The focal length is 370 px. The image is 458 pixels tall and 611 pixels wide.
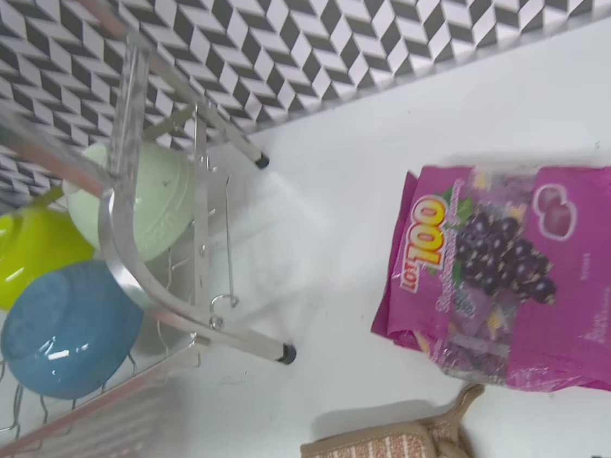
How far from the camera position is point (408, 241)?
25.3cm

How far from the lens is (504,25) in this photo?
1.128ft

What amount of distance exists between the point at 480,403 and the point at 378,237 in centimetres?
15.9

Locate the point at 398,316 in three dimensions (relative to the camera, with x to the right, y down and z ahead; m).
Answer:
(0.062, 0.054, 0.231)

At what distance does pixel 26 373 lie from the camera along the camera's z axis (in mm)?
349

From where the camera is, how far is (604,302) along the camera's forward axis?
165mm

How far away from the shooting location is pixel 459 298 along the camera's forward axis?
0.22 metres

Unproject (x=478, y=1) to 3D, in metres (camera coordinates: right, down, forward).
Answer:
(0.165, -0.204, 0.336)

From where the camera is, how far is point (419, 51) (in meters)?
0.38

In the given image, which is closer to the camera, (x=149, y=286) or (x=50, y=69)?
(x=149, y=286)

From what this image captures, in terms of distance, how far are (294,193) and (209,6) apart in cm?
17.7

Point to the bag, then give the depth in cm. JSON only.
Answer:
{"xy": [520, 276], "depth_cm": 19.3}

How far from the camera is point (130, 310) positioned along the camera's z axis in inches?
14.20

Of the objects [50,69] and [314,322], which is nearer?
[314,322]

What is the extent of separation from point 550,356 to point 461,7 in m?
0.32

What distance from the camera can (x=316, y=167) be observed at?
41.7cm

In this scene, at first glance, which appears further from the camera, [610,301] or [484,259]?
[484,259]

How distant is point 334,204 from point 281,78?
154mm
